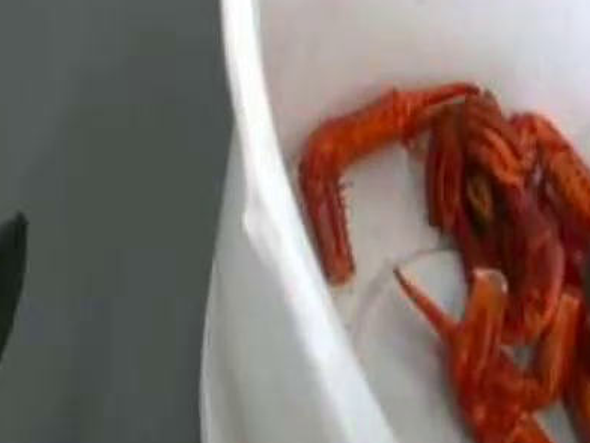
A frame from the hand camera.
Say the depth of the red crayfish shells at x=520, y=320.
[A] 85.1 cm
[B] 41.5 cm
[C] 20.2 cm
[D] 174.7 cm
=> C
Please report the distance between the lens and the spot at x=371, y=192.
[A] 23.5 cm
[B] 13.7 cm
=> A
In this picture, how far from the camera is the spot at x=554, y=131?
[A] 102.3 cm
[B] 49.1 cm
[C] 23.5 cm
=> C
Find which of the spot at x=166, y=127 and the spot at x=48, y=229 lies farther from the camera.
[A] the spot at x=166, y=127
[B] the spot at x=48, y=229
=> A
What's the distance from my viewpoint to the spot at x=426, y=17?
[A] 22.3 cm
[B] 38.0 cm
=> A
